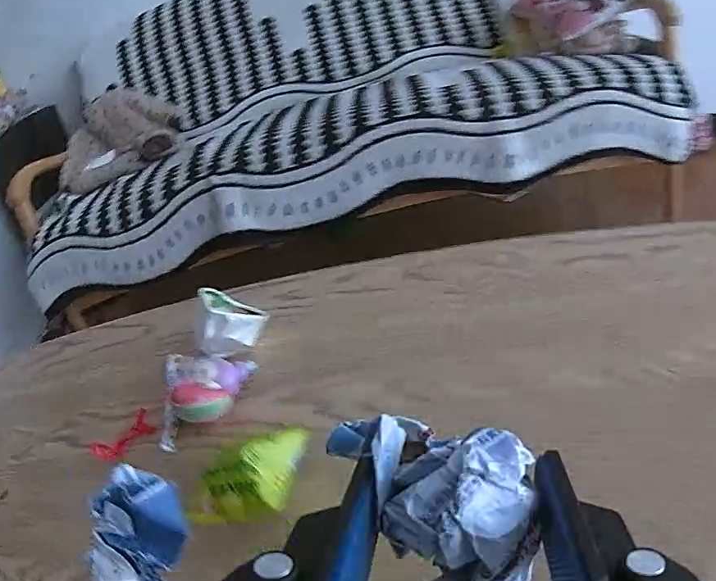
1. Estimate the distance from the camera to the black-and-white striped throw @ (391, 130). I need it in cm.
97.3
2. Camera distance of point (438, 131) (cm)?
96.1
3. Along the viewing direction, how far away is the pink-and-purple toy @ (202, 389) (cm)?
39.9
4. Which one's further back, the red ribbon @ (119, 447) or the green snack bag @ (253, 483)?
red ribbon
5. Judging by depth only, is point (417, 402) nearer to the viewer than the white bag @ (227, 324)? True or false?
true
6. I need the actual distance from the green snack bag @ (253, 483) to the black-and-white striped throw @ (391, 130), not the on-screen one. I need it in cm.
81.7
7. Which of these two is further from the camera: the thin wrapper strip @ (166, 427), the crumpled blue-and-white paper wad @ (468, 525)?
thin wrapper strip
